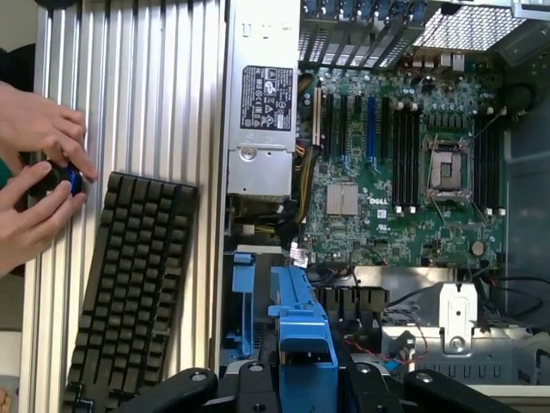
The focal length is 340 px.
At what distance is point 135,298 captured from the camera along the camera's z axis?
1.506ft

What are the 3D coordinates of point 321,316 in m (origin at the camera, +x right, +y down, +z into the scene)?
(0.017, 0.038, 0.121)

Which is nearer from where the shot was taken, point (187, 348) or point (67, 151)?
point (67, 151)

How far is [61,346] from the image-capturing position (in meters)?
0.48

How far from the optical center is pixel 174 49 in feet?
1.65

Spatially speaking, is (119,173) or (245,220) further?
(119,173)

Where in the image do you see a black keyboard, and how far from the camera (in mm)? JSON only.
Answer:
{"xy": [129, 292], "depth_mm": 455}

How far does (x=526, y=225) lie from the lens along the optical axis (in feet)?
1.51

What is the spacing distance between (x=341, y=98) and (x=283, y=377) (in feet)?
1.48

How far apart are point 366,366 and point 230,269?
0.26 m

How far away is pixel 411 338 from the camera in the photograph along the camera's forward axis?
0.38 m

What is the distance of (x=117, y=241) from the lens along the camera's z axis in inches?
18.01

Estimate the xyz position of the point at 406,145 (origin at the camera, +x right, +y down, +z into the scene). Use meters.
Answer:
(0.193, -0.095, 0.494)

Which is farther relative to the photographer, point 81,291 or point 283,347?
point 81,291

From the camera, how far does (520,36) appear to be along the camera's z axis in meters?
0.41

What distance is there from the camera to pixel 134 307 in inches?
17.85

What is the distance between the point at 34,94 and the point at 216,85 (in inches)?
9.88

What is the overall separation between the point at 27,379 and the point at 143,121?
0.40m
